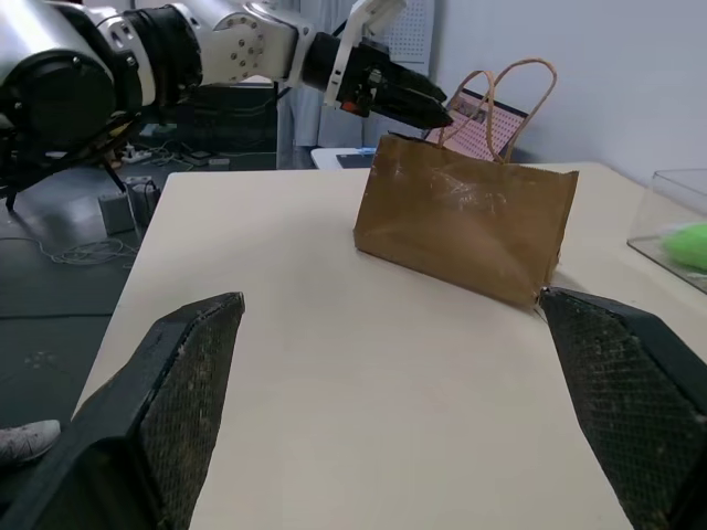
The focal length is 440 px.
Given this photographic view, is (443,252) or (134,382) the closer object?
(134,382)

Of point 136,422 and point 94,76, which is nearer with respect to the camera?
point 136,422

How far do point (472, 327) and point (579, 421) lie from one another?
0.312m

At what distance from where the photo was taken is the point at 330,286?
1.397 ft

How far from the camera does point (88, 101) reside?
27.4 centimetres

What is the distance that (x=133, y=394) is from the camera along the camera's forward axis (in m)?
0.061

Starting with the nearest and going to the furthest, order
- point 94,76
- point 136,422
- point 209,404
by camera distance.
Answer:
point 136,422 < point 209,404 < point 94,76

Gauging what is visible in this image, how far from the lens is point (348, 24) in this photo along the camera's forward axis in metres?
0.351

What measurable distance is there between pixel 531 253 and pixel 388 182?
16.0 cm

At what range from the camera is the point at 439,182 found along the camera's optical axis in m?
0.441

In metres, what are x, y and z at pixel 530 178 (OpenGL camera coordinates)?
(0.164, 0.080, -0.392)

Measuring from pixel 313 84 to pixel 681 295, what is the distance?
1.418 feet

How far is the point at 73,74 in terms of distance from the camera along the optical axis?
0.259 meters

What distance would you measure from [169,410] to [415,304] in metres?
0.361

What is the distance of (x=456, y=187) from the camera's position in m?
0.434

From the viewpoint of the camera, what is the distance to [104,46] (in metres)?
0.288

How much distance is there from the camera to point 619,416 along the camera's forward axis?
7.3cm

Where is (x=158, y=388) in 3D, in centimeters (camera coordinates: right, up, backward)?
(-2.7, -1.7, -6.2)

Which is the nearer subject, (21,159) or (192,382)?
(192,382)

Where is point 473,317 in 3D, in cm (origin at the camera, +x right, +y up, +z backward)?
(11.5, -4.7, -40.2)

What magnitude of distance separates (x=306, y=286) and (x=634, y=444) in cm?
36.4

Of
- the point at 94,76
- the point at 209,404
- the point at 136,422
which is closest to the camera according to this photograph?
the point at 136,422

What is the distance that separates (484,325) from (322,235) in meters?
0.213
